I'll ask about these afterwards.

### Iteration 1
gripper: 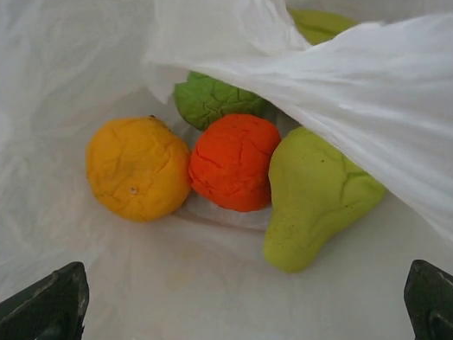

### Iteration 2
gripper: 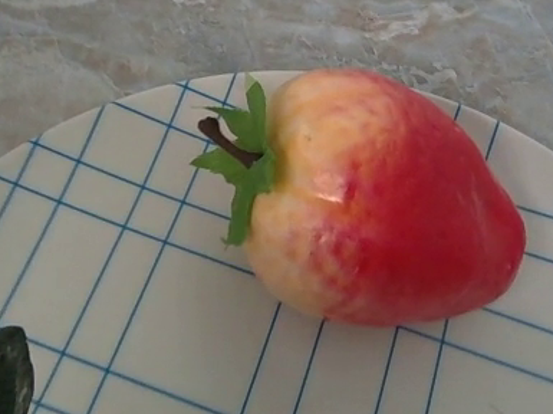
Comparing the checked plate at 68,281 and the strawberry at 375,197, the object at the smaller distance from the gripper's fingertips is the strawberry.
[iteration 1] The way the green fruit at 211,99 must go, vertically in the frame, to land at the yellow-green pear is down.
